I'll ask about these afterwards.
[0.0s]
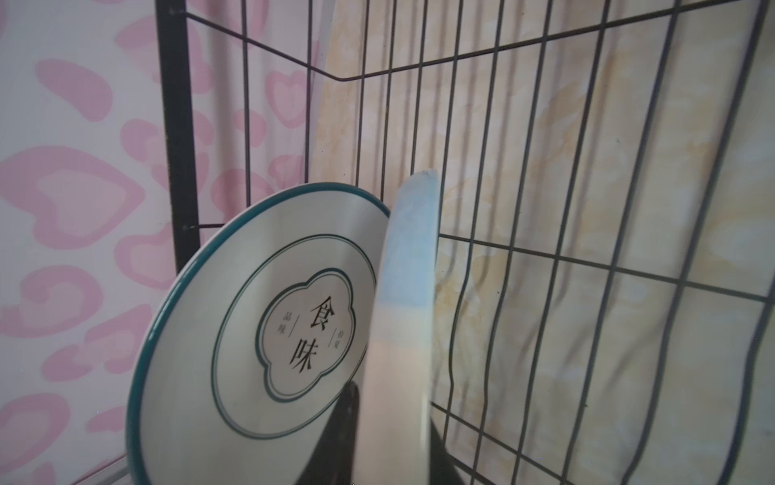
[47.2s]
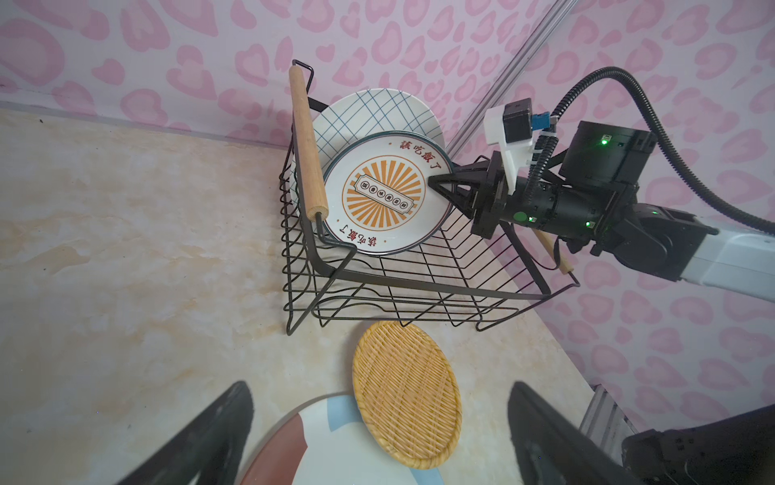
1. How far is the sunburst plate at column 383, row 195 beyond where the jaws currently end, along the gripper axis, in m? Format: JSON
{"result_m": 0.326}
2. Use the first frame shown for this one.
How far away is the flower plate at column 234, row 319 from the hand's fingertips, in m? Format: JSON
{"result_m": 0.089}
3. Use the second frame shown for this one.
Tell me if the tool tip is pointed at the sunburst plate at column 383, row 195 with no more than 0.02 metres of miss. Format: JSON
{"result": false}
